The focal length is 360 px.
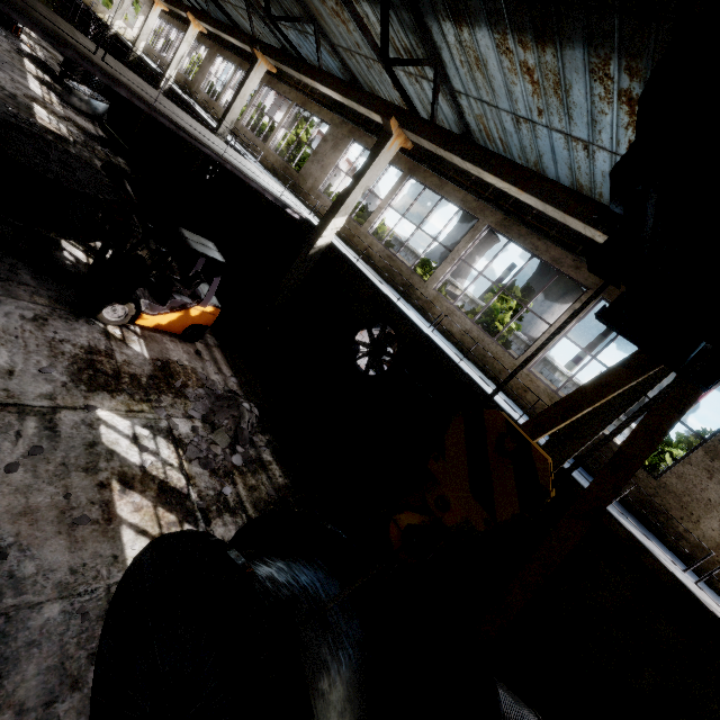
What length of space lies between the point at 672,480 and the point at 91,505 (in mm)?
10985

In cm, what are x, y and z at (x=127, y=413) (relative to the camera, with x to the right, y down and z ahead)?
(-413, 95, 640)

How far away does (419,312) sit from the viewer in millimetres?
12359

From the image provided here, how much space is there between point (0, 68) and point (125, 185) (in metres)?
18.1

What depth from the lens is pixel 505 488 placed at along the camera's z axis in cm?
161

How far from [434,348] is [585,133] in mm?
5695

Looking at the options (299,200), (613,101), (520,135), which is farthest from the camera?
(299,200)

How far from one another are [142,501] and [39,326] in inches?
156

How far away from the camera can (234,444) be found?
7500mm

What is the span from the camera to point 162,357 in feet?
27.0

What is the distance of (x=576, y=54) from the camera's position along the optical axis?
20.8ft

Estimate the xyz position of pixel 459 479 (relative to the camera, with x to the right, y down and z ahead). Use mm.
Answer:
(479, 577, 1733)

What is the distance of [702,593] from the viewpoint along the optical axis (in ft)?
20.5

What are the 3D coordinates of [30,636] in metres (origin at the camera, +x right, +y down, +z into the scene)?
(-3.27, 2.75, 3.58)

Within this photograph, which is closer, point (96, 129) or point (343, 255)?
point (343, 255)

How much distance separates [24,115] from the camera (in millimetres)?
13977

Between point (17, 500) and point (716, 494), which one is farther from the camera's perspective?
point (716, 494)

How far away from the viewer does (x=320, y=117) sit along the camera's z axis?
1745 centimetres

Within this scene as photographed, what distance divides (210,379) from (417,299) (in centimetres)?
724

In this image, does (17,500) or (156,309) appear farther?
(156,309)

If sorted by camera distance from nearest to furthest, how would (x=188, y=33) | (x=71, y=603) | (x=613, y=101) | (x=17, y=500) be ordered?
(x=71, y=603), (x=17, y=500), (x=613, y=101), (x=188, y=33)

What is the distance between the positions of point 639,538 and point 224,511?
23.9 feet

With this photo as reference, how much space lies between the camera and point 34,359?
6.00m
